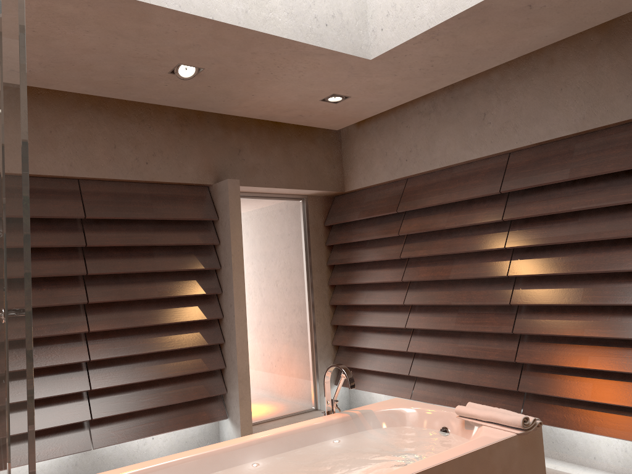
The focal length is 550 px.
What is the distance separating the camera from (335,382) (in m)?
5.17

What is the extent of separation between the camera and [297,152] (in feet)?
16.0

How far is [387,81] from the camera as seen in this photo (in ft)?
12.1

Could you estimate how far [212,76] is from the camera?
11.2 feet

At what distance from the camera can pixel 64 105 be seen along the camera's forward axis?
372 centimetres

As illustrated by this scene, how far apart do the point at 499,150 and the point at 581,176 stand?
0.66 m

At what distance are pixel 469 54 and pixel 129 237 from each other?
8.39 feet

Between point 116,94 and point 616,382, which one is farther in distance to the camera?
point 116,94

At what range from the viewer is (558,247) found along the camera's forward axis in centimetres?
348

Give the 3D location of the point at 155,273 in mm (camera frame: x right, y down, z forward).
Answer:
(-1174, 265, 4011)

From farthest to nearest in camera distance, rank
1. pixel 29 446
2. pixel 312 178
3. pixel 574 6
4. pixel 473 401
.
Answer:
pixel 312 178, pixel 473 401, pixel 574 6, pixel 29 446

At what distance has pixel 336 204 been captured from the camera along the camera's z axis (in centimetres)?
530

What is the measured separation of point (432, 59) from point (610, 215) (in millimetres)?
1400

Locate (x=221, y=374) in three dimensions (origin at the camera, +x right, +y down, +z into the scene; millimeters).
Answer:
(-727, 1066, 4230)

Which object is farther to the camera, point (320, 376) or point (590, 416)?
point (320, 376)

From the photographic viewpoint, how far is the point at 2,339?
896 millimetres

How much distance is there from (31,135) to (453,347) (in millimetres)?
3283

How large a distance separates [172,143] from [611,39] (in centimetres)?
301

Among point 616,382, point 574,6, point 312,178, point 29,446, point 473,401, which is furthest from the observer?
point 312,178

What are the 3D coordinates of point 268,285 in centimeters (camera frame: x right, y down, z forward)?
(-43, 43, 488)

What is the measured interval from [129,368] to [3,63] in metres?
2.69

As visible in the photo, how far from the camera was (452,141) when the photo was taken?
413 centimetres

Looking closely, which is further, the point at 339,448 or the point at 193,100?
the point at 193,100
